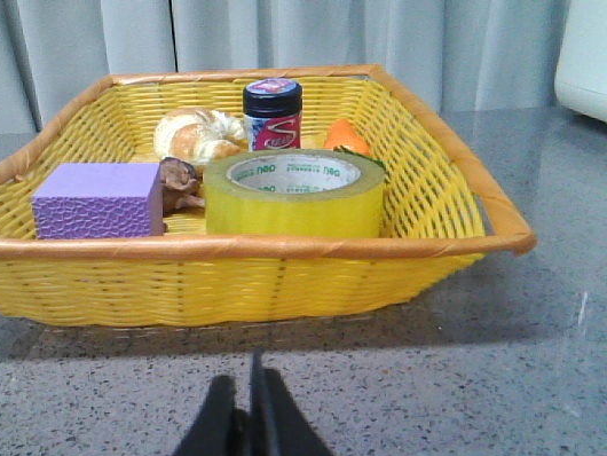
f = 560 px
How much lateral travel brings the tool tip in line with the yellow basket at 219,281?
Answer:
0.012 m to the left
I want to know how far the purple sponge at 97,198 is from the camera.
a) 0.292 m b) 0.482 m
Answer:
a
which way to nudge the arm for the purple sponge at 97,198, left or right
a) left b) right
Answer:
a
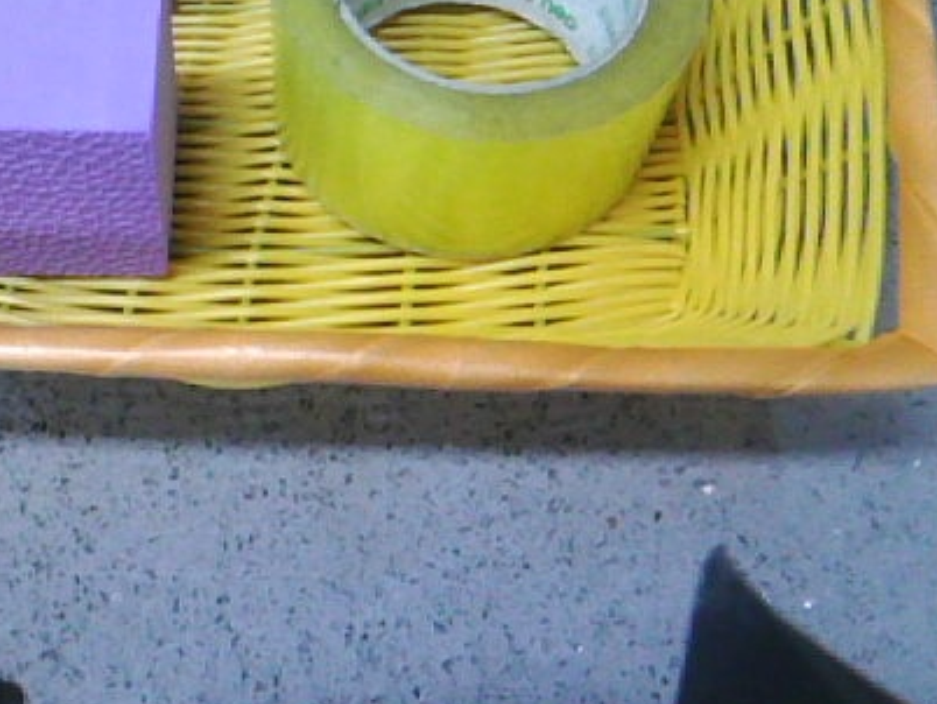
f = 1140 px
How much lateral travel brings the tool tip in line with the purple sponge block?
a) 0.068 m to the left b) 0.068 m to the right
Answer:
a
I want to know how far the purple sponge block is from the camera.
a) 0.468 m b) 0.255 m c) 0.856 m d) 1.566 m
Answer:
b
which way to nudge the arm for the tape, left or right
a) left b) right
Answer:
b
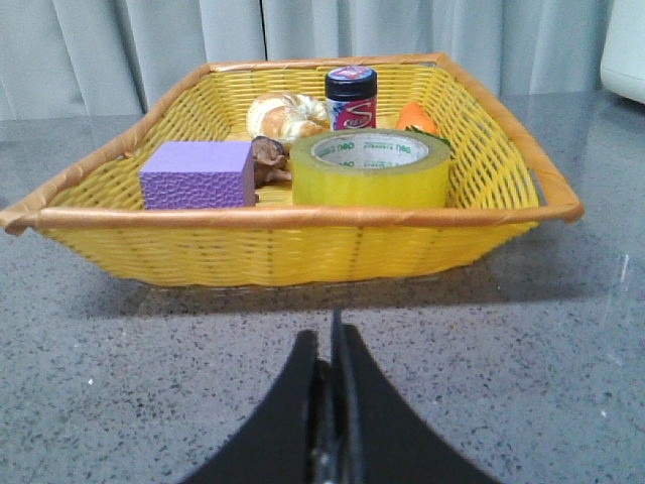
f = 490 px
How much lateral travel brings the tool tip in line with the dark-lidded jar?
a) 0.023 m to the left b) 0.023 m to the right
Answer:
b
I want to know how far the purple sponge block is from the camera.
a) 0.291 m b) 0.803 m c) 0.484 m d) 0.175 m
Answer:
a
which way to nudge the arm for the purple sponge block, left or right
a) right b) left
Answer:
b
